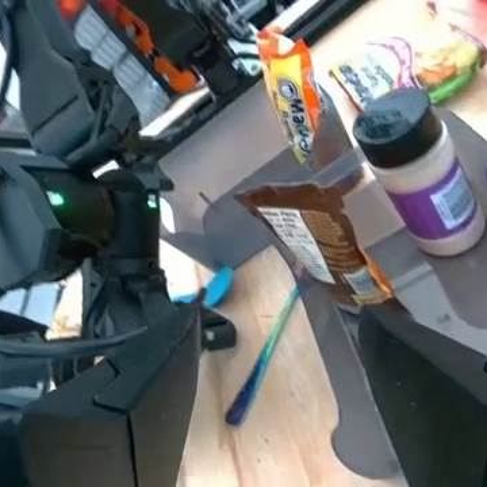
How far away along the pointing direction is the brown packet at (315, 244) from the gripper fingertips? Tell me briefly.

Around 15.3 cm forward.

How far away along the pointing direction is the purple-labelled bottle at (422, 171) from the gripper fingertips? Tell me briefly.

Around 14.9 cm forward.

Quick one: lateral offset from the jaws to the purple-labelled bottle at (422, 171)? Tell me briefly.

I'd say 9.4 cm right.

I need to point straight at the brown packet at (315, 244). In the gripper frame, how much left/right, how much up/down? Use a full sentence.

It's 3.7 cm right and 3.6 cm down in the gripper's frame.

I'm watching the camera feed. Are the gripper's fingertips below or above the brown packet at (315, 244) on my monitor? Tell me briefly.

In the shot, the gripper's fingertips are below the brown packet at (315, 244).

